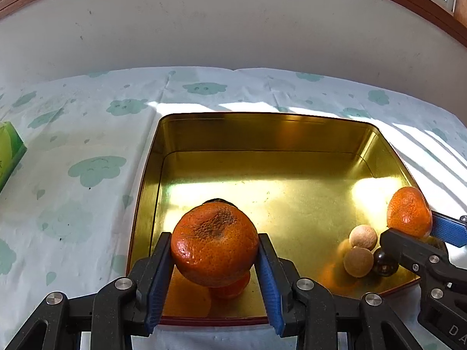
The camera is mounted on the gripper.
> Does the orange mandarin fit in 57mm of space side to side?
Yes
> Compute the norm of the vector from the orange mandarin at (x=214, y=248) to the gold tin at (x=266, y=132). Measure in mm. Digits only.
167
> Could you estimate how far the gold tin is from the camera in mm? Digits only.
236
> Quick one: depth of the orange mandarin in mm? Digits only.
97
